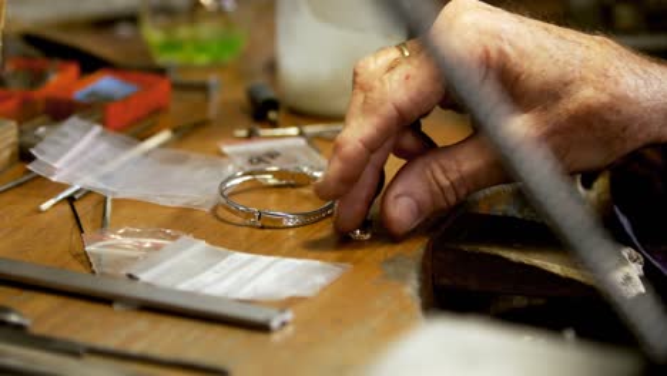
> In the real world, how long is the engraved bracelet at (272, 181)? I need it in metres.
0.062 m
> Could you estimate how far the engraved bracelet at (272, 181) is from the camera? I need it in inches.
31.1 in
